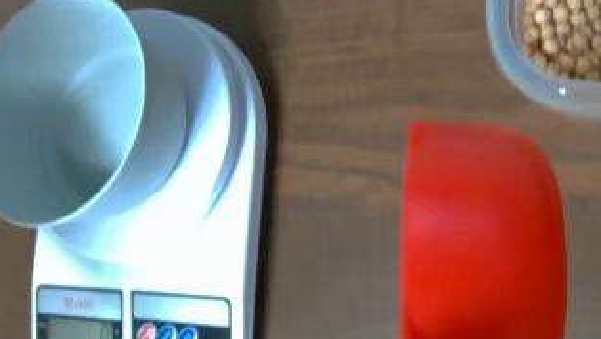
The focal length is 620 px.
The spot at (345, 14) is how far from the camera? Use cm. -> 35.3 cm.
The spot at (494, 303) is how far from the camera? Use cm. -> 10.1 cm.
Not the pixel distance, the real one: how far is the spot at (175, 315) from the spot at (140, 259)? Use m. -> 0.036 m.
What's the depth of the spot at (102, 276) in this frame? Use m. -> 0.371 m.
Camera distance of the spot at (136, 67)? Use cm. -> 35.8 cm.
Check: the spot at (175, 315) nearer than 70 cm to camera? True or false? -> True.
